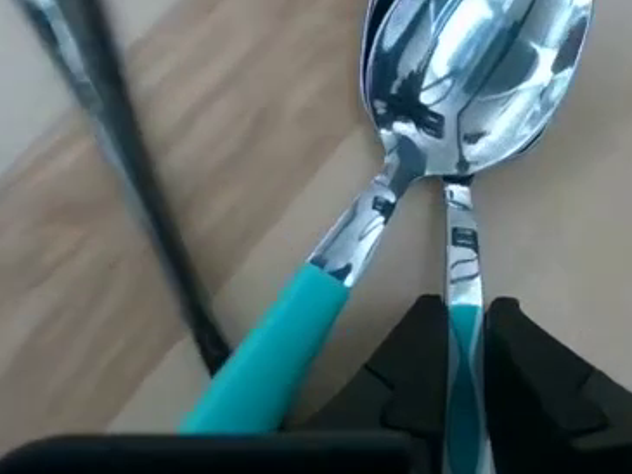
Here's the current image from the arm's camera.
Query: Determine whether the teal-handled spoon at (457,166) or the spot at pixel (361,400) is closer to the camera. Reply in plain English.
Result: The nearer one is the spot at pixel (361,400).
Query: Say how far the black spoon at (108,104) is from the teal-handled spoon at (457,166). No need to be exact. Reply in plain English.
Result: Roughly 6 centimeters.
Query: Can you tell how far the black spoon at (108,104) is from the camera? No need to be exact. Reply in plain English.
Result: 10 centimeters.
